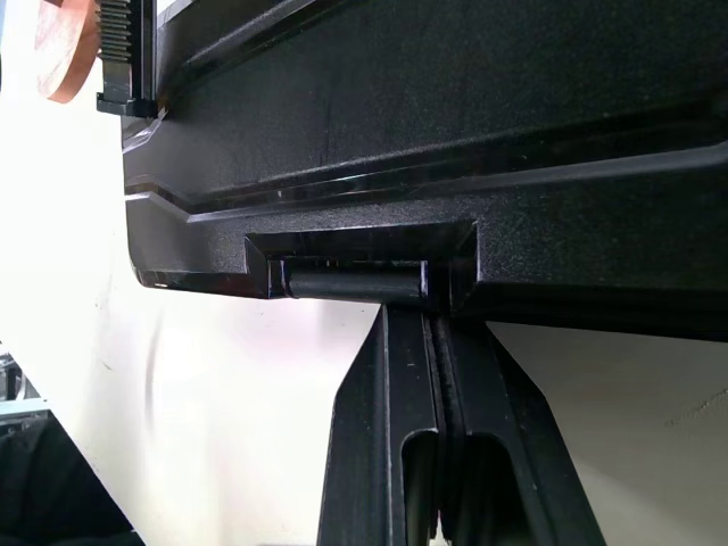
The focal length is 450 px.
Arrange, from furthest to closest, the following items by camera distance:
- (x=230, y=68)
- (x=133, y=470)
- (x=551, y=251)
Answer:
(x=133, y=470)
(x=230, y=68)
(x=551, y=251)

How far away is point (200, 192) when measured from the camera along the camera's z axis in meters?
0.105

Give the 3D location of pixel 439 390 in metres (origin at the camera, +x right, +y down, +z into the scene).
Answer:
(0.011, 0.017, 0.064)

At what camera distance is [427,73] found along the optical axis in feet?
0.231

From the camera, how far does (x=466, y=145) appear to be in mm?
66

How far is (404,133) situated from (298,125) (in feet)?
0.084

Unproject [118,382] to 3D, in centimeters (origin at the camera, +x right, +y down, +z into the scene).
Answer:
(-12.5, 5.6, 22.4)

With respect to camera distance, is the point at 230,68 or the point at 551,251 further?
the point at 230,68

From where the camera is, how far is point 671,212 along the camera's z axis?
0.052 meters

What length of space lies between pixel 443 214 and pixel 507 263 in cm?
1.2

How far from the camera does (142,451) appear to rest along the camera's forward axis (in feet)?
0.661

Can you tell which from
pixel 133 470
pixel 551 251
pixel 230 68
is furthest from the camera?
pixel 133 470

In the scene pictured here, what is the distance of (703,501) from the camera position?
0.073 m

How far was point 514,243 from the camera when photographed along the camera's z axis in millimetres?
60

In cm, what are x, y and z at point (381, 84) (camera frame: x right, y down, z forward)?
(0.3, -3.2, 7.6)

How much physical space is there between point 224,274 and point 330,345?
0.043 metres

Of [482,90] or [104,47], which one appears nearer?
[482,90]

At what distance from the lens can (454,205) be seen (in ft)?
0.217

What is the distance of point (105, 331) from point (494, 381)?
24.1 centimetres

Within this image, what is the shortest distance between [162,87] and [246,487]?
0.126 meters

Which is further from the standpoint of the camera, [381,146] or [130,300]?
[130,300]

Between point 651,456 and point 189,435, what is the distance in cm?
15.7

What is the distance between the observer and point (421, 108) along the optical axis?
0.071 meters
